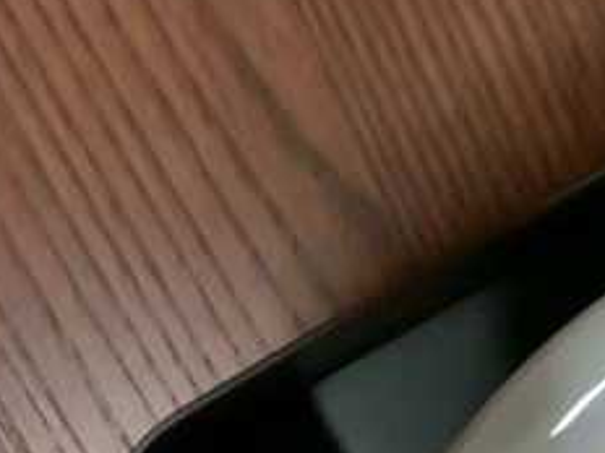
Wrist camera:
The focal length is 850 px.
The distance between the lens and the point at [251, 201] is 163 millimetres.
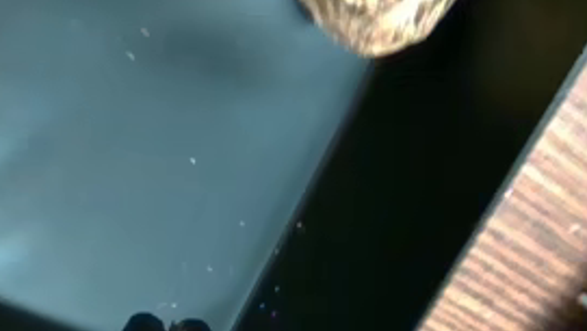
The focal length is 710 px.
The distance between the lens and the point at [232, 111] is 136 millimetres.
